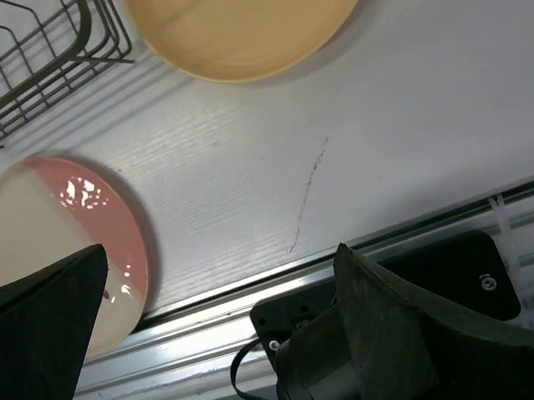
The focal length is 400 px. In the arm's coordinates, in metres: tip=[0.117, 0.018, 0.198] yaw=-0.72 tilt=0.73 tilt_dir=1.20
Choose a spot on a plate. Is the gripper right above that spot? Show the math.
Plate: pixel (228, 22)
Spot straight below the gripper: (299, 185)
Gap right in the image ~ -0.060 m
Gap up in the image ~ 0.131 m
Image right, in the arm's axes = (cos(yaw), sin(yaw)) = (cos(-0.72), sin(-0.72)) = (0.752, -0.659)
Image up, in the arm's axes = (-sin(yaw), cos(yaw)) = (0.659, 0.752)
Move = gap right * image right + gap up * image up = -0.060 * (0.752, -0.659) + 0.131 * (0.659, 0.752) = (0.041, 0.138) m
Goal = tip + move = (0.117, 0.018) + (0.041, 0.138) = (0.158, 0.156) m
Distance to move = sqrt(0.041**2 + 0.138**2) = 0.144 m
Lined up (within 0.02 m)? 0.144 >= 0.02, so no
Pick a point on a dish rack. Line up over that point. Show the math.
Dish rack: pixel (1, 40)
Spot straight below the gripper: (299, 185)
Gap right in the image ~ -0.295 m
Gap up in the image ~ 0.133 m
Image right, in the arm's axes = (cos(yaw), sin(yaw)) = (cos(-0.72), sin(-0.72)) = (0.752, -0.659)
Image up, in the arm's axes = (-sin(yaw), cos(yaw)) = (0.659, 0.752)
Move = gap right * image right + gap up * image up = -0.295 * (0.752, -0.659) + 0.133 * (0.659, 0.752) = (-0.134, 0.294) m
Goal = tip + move = (0.117, 0.018) + (-0.134, 0.294) = (-0.017, 0.312) m
Distance to move = sqrt((-0.134)**2 + 0.294**2) = 0.323 m
Already lined up (within 0.02 m)? 0.323 >= 0.02, so no
